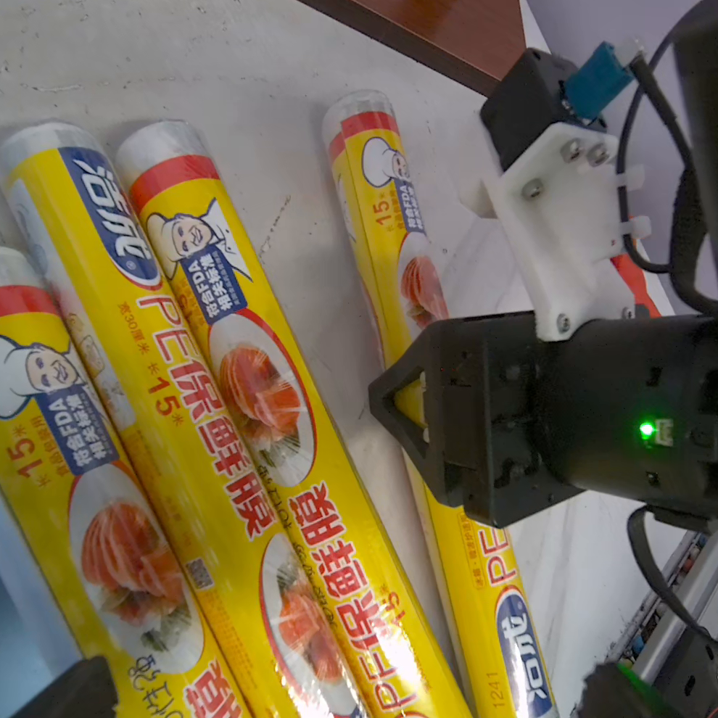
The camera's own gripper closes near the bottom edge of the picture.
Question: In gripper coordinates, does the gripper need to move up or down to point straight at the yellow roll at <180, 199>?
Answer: Up.

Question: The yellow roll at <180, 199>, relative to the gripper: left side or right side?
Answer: Left.

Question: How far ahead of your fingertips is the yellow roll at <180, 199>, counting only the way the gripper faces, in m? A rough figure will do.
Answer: Around 0.15 m.

